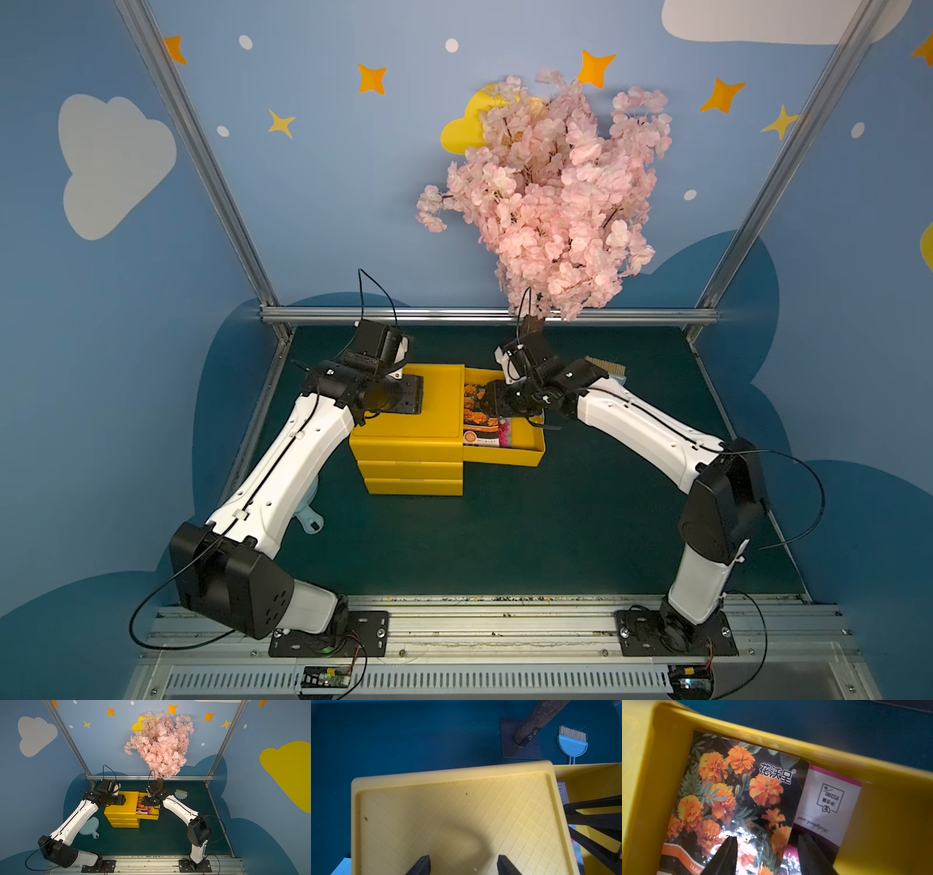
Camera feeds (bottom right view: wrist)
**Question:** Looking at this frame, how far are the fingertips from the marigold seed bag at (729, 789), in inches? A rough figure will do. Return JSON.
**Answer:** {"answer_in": 2}

